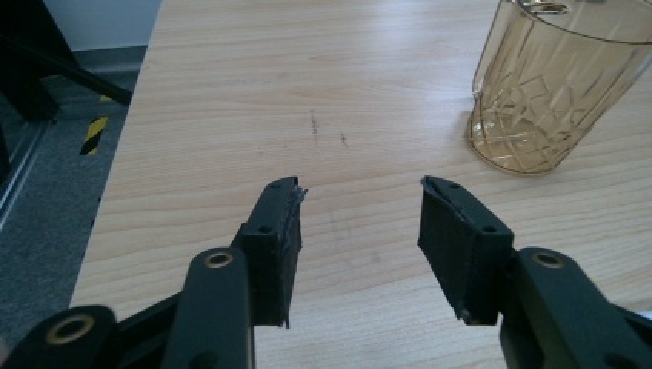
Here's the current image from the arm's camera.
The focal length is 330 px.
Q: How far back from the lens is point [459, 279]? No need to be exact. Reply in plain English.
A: Estimated at 3in.
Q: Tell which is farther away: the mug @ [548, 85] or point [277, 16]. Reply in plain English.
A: Point [277, 16] is more distant.
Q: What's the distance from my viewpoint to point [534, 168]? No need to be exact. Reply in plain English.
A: 9in.
